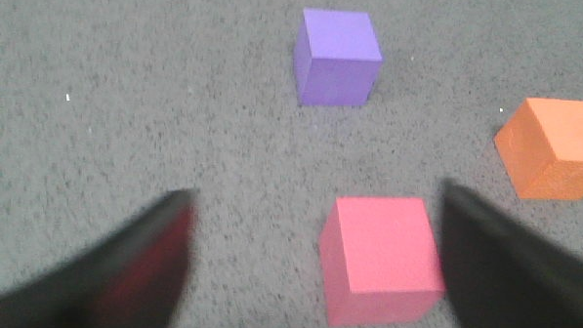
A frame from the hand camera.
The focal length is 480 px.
On the horizontal interval spanning the centers of the pink-red cube at (381, 265) and the orange cube at (557, 148), which end, right or left, is the orange cube at (557, 148) at?
Answer: right
Swiping on a touchscreen showing this image from the orange cube at (557, 148) straight over to the pink-red cube at (381, 265), would the swipe go right or left?
Answer: left
